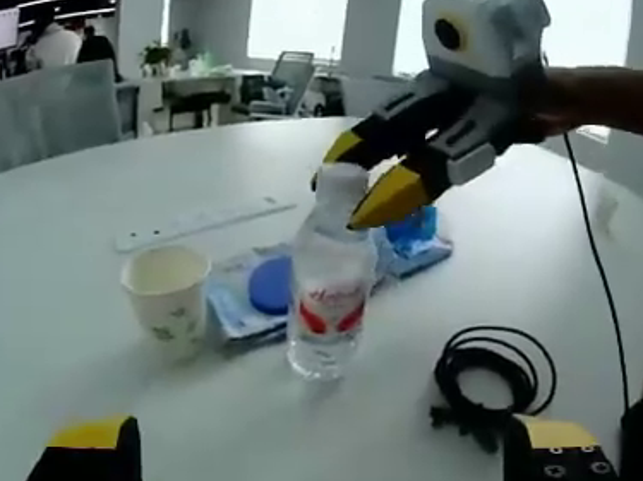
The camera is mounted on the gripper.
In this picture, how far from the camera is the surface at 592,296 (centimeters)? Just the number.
38.9
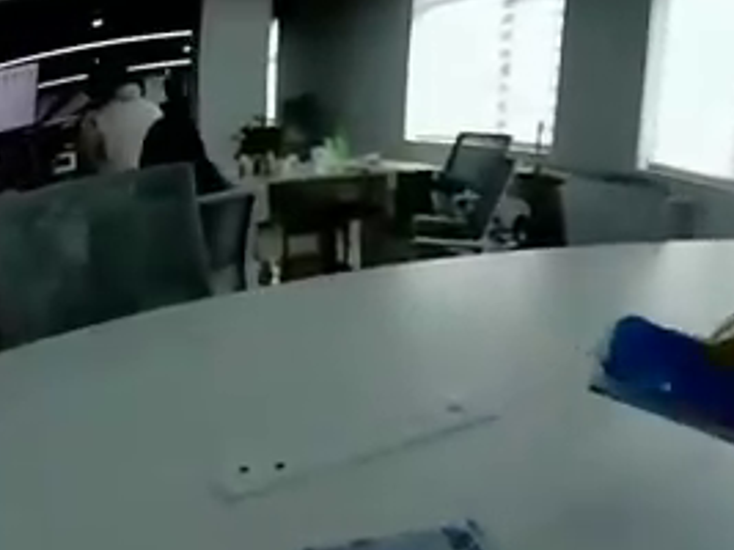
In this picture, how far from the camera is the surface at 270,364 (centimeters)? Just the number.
74.4
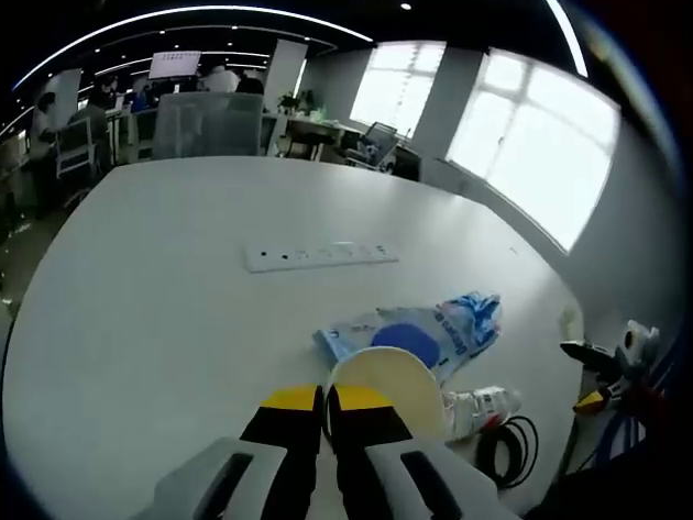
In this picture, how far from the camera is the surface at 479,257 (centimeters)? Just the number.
53.6
